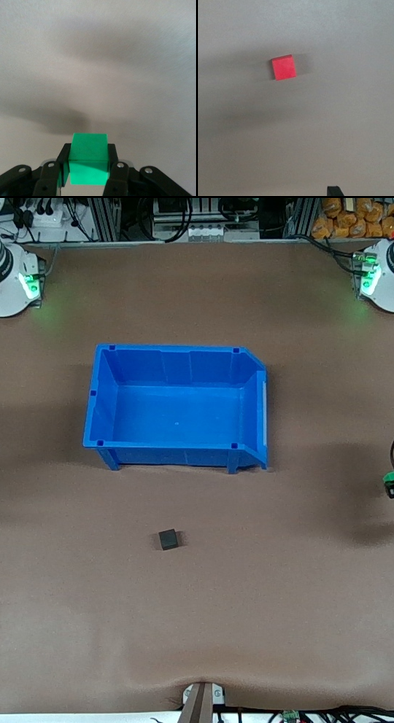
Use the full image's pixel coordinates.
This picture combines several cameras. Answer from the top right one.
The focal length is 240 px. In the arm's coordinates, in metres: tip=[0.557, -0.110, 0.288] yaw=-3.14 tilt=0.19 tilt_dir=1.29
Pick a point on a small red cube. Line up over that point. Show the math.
Small red cube: pixel (284, 68)
Where the gripper would land: (274, 91)
Offset right in the picture ≈ 0.018 m
Offset up in the picture ≈ 0.047 m
Picture right, in the arm's axes = (cos(yaw), sin(yaw)) = (cos(-3.14), sin(-3.14)) = (-1.000, -0.002)
Picture up, in the arm's axes = (-sin(yaw), cos(yaw)) = (0.002, -1.000)
Move = offset right × picture right + offset up × picture up = 0.018 × (-1.000, -0.002) + 0.047 × (0.002, -1.000) = (-0.018, -0.047) m
Target = tip + move = (0.557, -0.110) + (-0.018, -0.047) = (0.539, -0.157) m
Distance to move = √((-0.018)² + (-0.047)²) = 0.050 m
Lined up to begin with (within 0.02 m)? 0.050 ≥ 0.02, so no
